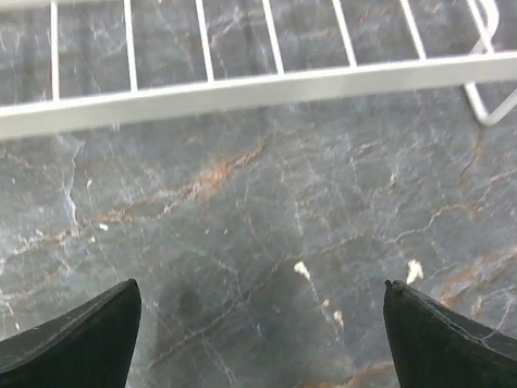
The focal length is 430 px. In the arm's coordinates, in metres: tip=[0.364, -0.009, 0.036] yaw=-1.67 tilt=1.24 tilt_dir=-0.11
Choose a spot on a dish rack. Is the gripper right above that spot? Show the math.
Dish rack: at (487, 64)
Going straight down, the gripper lands at: (257, 308)
Offset right in the picture: about 0.077 m
Offset up in the picture: about 0.074 m
Picture right, in the arm's axes = (cos(yaw), sin(yaw)) = (cos(-1.67), sin(-1.67)) = (-0.099, -0.995)
Picture up, in the arm's axes = (-sin(yaw), cos(yaw)) = (0.995, -0.099)
Move = offset right * picture right + offset up * picture up = 0.077 * (-0.099, -0.995) + 0.074 * (0.995, -0.099) = (0.066, -0.084) m
Target = tip + move = (0.364, -0.009) + (0.066, -0.084) = (0.430, -0.093) m
Length of the move = sqrt(0.066^2 + (-0.084)^2) = 0.107 m
Lined up (within 0.02 m)? 0.107 >= 0.02, so no
